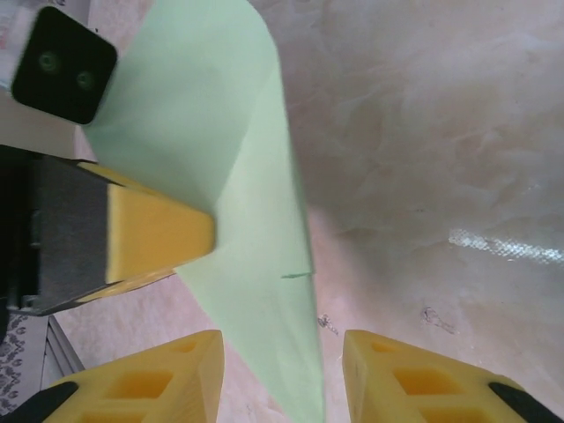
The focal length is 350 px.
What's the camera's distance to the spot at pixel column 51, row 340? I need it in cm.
59.7 centimeters or so.

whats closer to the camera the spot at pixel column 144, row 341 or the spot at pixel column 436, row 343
The spot at pixel column 436, row 343, it seems.

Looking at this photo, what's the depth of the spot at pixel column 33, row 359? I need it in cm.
62.2 centimeters, roughly.

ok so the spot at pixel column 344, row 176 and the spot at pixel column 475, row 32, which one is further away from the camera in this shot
My answer is the spot at pixel column 344, row 176.

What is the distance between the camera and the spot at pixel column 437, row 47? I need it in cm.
14.3 centimeters, roughly.

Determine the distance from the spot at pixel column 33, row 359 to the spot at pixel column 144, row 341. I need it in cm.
Approximately 46.2 centimeters.

